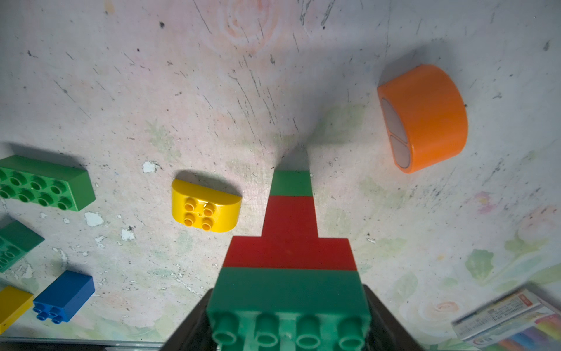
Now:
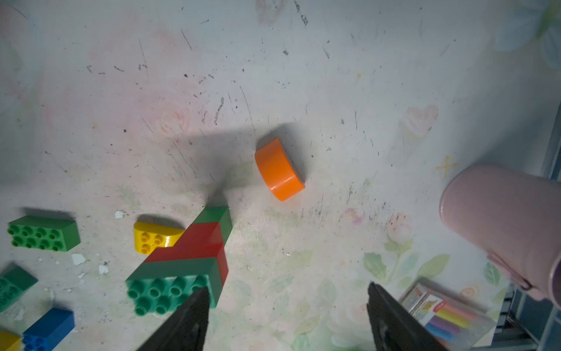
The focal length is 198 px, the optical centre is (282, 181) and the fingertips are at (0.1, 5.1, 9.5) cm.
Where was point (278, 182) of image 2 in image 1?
[430, 141]
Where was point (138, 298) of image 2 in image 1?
[234, 341]
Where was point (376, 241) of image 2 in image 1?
[497, 237]
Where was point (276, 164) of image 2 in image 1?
[436, 110]
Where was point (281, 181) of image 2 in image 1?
[436, 140]
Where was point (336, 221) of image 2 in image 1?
[456, 206]
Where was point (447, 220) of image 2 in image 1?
out of view
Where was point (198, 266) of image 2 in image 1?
[337, 293]
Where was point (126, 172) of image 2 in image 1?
[161, 102]
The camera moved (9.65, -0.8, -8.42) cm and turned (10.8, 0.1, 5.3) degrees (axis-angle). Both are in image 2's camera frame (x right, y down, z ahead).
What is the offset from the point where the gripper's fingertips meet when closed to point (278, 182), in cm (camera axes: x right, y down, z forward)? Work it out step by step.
Match in image 1: (430, 141)
Lens distortion: small
With the camera's turn undone = (430, 141) rotated by (-10.8, -0.1, -5.3) degrees = (423, 166)
Shift in x = 423 − 278 = 145 px
Pixels from centre = 423 − 282 = 141 px
Depth = (focal length × move right − pixels from centre × move ahead) ÷ shift = (198 × 9.65 − 141 × (-8.42)) ÷ 145 = (1910.7 − (-1187.22)) ÷ 145 = 3097.92 ÷ 145 = 21.4 cm
Right of the camera = (x − centre x) × depth ÷ focal length = (278 − 282) × 21.4 ÷ 198 = -0.4 cm
Down from the camera = (y − centre y) × depth ÷ focal length = (182 − 181) × 21.4 ÷ 198 = 0.1 cm
Offset = (right, down, depth) − fingertips = (-0.4, 0.1, 21.4) − (0.1, 5.1, 9.5) = (-0.5, -5.0, 11.9) cm
Would closing now pinch that exact spot? no
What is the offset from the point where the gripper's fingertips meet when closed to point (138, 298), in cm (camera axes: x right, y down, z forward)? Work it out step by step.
Match in image 1: (234, 341)
Lens distortion: small
With the camera's turn undone = (234, 341) rotated by (-10.8, -0.1, -5.3) degrees = (244, 420)
Shift in y = 420 − 298 = 122 px
Pixels from centre = 420 − 181 = 239 px
Depth = (focal length × move down − pixels from centre × move ahead) ÷ shift = (198 × (-0.8) − 239 × (-8.42)) ÷ 122 = (-158.4 − (-2012.38)) ÷ 122 = 1853.98 ÷ 122 = 15.2 cm
Right of the camera ≈ -11.1 cm
Down from the camera ≈ 8.4 cm
Offset = (right, down, depth) − fingertips = (-11.1, 8.4, 15.2) − (0.1, 5.1, 9.5) = (-11.2, 3.3, 5.7) cm
Would closing now pinch that exact spot? no
